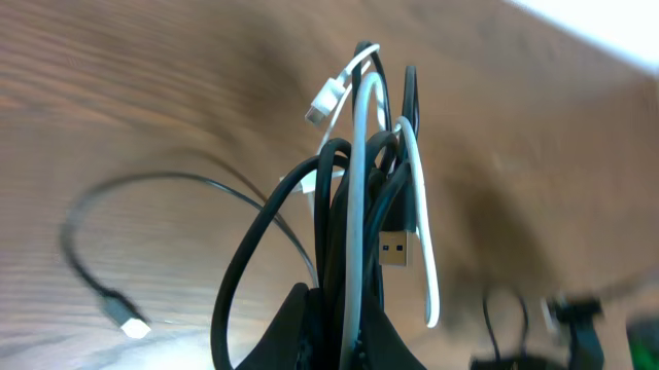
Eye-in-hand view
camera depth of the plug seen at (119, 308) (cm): 28.3
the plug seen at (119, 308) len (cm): 4.8
